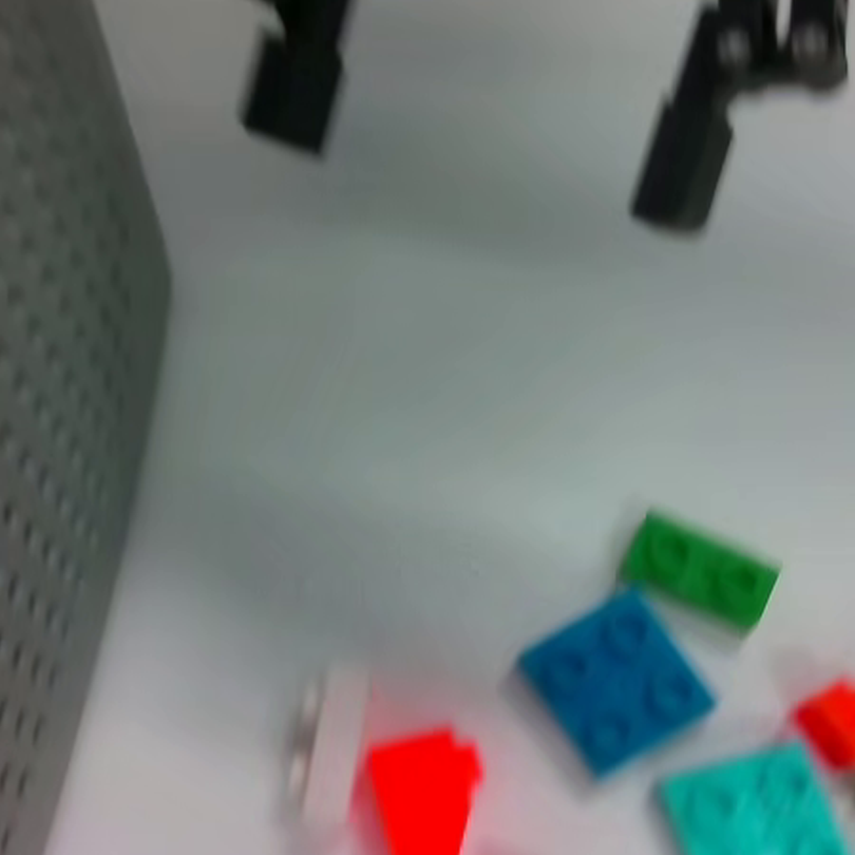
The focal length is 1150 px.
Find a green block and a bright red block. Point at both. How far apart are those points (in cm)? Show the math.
Green block: pixel (696, 567), depth ~ 25.7 cm
Bright red block: pixel (420, 800), depth ~ 23.5 cm
Gap in the image plane ~ 7.6 cm
Depth gap = 25.7 - 23.5 = 2.2 cm
Total distance = sqrt(gap in the image plane**2 + depth gap**2) = sqrt(7.6**2 + 2.2**2) = 7.9 cm
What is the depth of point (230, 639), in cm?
26.4
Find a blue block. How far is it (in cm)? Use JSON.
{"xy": [618, 681], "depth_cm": 24.7}
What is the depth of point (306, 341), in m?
0.293
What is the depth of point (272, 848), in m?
0.246
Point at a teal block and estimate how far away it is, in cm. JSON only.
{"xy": [753, 819], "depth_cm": 23.5}
